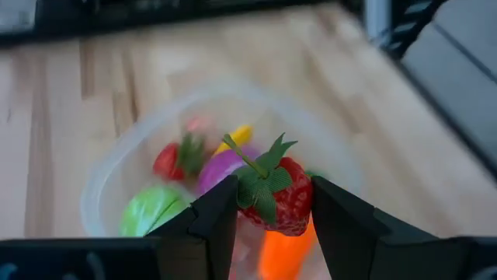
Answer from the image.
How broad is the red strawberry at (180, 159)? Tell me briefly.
4.6 centimetres or so.
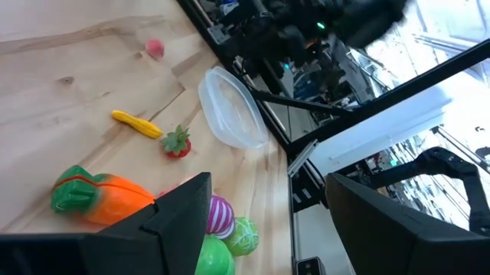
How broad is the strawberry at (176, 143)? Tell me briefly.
3.9 centimetres or so.
